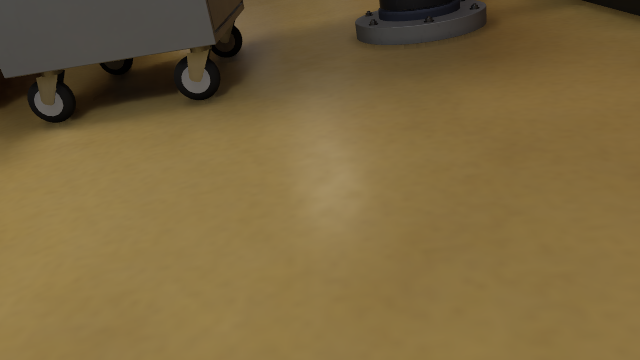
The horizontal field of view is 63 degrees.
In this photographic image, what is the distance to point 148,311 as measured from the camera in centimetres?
50.2

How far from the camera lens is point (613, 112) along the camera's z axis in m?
0.754

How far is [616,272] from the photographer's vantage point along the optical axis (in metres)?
0.450

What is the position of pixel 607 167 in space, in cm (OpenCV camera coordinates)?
(33.8, -1.5, 61.4)

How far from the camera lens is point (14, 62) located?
1.069 metres

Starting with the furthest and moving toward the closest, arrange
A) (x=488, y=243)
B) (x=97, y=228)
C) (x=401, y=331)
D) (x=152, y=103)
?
(x=152, y=103) → (x=97, y=228) → (x=488, y=243) → (x=401, y=331)

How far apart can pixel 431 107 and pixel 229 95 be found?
0.478m

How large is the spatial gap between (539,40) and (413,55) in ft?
0.915

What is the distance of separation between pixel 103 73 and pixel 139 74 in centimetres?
17.6

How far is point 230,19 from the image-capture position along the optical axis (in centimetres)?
126.8

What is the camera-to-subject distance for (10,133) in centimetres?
115.4

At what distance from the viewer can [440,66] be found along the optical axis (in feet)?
3.628

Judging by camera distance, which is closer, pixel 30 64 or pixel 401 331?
pixel 401 331

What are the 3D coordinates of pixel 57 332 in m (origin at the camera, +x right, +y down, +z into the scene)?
(-0.249, 0.144, 0.495)

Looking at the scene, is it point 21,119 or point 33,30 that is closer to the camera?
point 33,30

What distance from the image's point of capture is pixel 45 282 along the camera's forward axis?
578 millimetres

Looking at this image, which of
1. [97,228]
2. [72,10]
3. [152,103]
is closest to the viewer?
[97,228]

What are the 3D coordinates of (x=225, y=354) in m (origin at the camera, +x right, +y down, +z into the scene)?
(-0.079, 0.145, 0.434)

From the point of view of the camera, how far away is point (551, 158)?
656 mm

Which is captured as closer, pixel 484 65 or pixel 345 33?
pixel 484 65

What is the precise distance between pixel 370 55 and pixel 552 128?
2.079ft

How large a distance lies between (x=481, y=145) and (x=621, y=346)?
383 mm

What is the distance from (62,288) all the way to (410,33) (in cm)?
103.2
